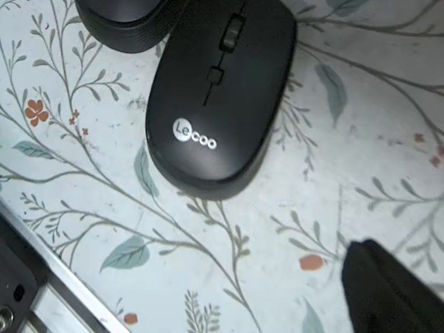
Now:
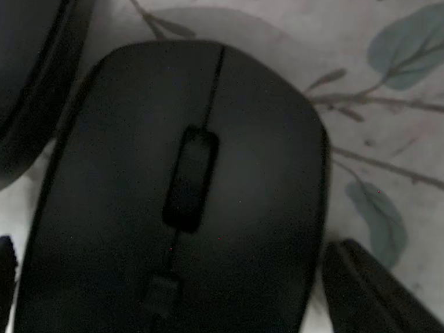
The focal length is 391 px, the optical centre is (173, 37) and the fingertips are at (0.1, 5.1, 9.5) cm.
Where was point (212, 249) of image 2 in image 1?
[237, 63]
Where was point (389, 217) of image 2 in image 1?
[337, 85]
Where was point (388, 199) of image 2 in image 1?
[337, 75]
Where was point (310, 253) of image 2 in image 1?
[283, 71]
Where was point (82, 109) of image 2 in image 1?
[189, 4]
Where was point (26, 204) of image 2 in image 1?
[154, 68]
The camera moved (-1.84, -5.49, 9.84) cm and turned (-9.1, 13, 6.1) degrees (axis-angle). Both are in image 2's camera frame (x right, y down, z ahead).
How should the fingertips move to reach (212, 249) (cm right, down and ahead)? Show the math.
Same point in image 1: (237, 63)
Lens distortion: small
Corrected for the turn = (237, 63) rotated by (9.1, -13, -6.1) degrees = (147, -2)
Disparity in y = -2 - 249 = -251 px
Pixels from centre = -2 - 37 = -39 px
Depth = (focal length * move down - pixels from centre * move ahead) / disparity = (391 * (-5.49) - (-39) * 9.84) / (-251) = (-2146.59 - (-383.76)) / (-251) = -1762.83 / (-251) = 7.0 cm
Right of the camera ≈ 0.7 cm
Down from the camera ≈ 3.6 cm
From the fingertips = (right, down, depth) - fingertips = (0.7, 3.6, 7.0) - (0.1, 5.1, 9.5) = (0.6, -1.5, -2.5) cm
Would the fingertips close on that exact spot? no
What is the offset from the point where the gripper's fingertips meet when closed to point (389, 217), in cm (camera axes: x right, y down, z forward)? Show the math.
Same point in image 1: (337, 85)
Lens distortion: small
Corrected for the turn = (337, 85) rotated by (9.1, -13, -6.1) degrees = (240, 9)
Disparity in y = 9 - 217 = -208 px
Pixels from centre = 9 - 37 = -28 px
Depth = (focal length * move down - pixels from centre * move ahead) / disparity = (391 * (-5.49) - (-28) * 9.84) / (-208) = (-2146.59 - (-275.52)) / (-208) = -1871.07 / (-208) = 9.0 cm
Right of the camera ≈ 5.0 cm
Down from the camera ≈ 3.9 cm
From the fingertips = (right, down, depth) - fingertips = (5.0, 3.9, 9.0) - (0.1, 5.1, 9.5) = (4.9, -1.2, -0.5) cm
Would the fingertips close on that exact spot? maybe
